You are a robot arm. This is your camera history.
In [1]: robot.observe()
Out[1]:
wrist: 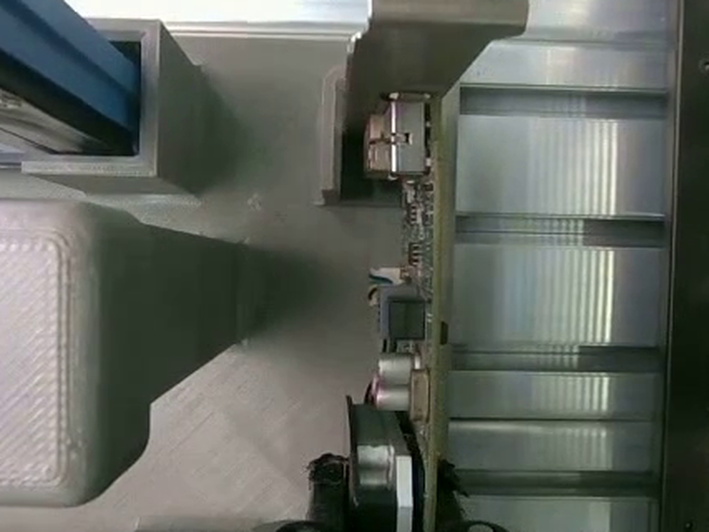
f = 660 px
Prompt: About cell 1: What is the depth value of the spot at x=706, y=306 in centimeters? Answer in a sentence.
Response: The z-distance from the camera to the spot at x=706, y=306 is 18.7 centimeters.

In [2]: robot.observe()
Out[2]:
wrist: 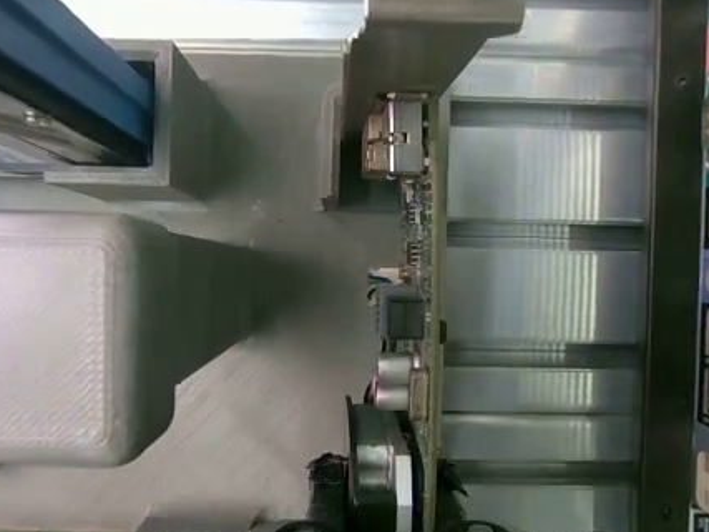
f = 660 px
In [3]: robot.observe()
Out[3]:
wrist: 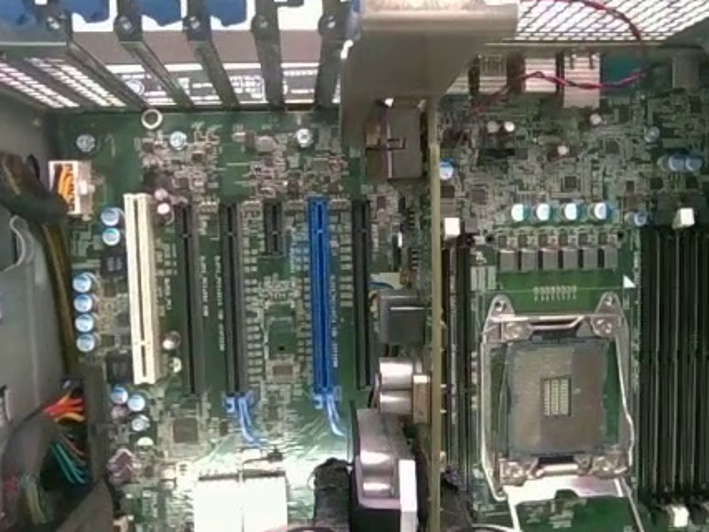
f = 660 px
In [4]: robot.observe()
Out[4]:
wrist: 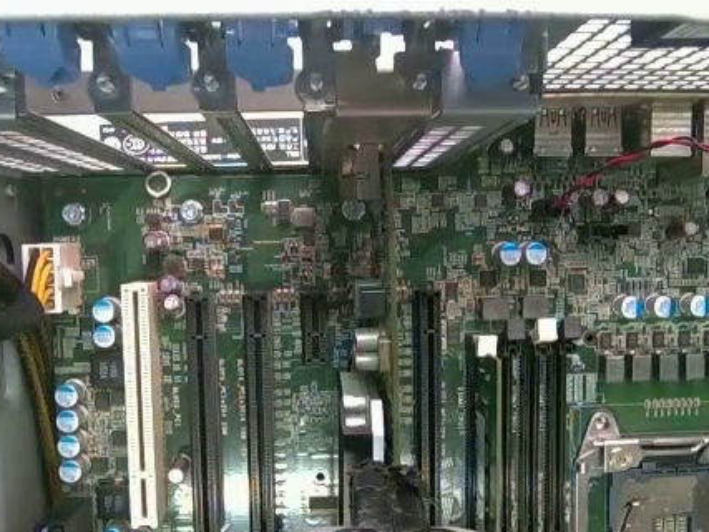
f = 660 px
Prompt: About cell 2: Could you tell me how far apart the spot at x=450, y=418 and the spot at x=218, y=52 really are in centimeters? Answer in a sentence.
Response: The estimated distance from the spot at x=218, y=52 to the spot at x=450, y=418 is 14.3 centimeters.

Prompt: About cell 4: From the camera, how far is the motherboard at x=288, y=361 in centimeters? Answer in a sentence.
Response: The z-distance from the camera to the motherboard at x=288, y=361 is 23.9 centimeters.

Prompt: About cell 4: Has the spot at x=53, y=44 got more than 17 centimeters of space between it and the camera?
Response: No.

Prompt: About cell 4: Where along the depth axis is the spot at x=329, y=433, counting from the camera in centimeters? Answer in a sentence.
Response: Measured from the camera, the spot at x=329, y=433 is 24.0 centimeters away.

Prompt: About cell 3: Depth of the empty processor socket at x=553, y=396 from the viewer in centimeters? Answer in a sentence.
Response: Relative to the camera, the empty processor socket at x=553, y=396 sits at a depth of 32.3 centimeters.

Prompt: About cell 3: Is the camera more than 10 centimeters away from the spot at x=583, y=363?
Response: Yes.

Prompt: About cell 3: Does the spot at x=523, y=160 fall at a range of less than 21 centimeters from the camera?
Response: No.

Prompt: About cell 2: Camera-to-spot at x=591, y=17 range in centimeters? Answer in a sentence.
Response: The spot at x=591, y=17 sits 21.6 centimeters from the camera.

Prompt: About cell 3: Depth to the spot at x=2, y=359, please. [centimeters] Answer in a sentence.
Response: The distance between the lens and the spot at x=2, y=359 is 24.7 centimeters.

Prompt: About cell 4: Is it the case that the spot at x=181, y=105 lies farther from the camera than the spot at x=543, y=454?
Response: No.

